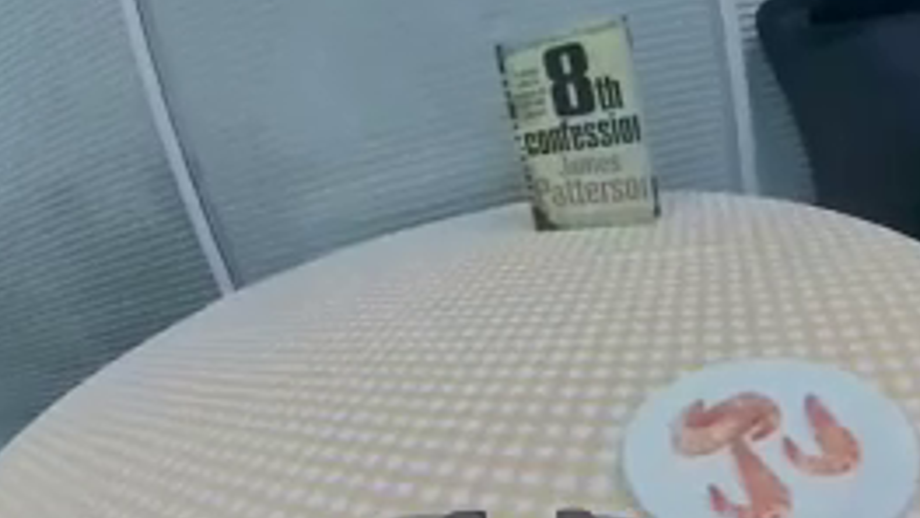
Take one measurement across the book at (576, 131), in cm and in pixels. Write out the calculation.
True size ≈ 16.2 cm
Opposite edges: (519, 142), (643, 119)
Apparent size = sqrt((643 - 519)^2 + (142 - 119)^2) = 126 px
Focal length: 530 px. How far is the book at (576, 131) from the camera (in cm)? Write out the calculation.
Depth = focal length * true size / apparent size = 530 * 16.2 / 126 = 68.1 cm
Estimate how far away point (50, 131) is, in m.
0.89
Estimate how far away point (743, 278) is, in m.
0.46
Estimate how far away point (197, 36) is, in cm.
86.6
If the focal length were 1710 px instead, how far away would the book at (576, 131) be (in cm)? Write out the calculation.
Depth = focal length * true size / apparent size = 1710 * 16.2 / 126 = 219.9 cm
